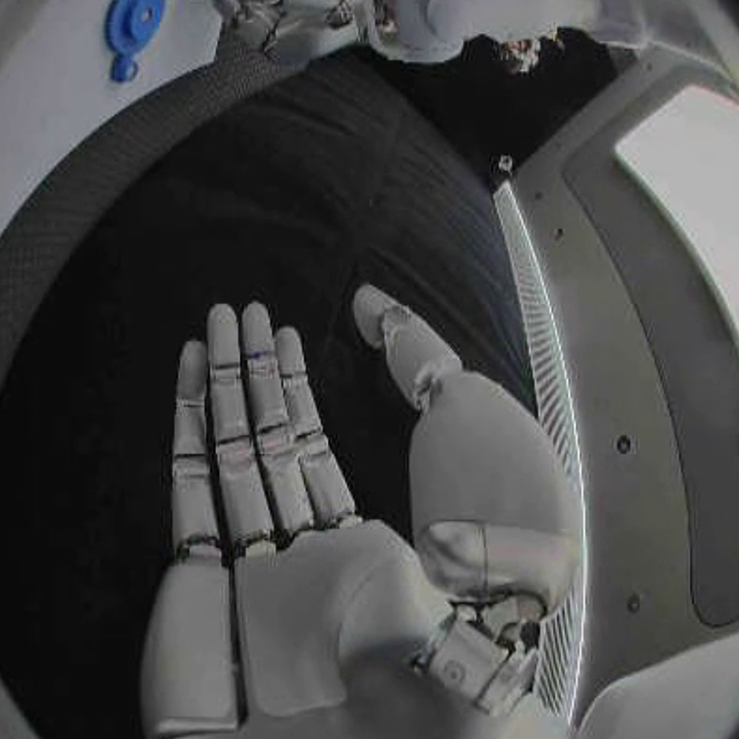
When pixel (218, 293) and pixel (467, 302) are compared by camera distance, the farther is pixel (467, 302).
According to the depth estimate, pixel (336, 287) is 0.82m from the camera.
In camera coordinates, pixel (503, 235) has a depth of 2.27m.
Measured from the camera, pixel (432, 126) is 2.11m away.
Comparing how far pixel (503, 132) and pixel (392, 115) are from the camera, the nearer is pixel (392, 115).
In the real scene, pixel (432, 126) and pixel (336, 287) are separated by 2.31m, point to point.
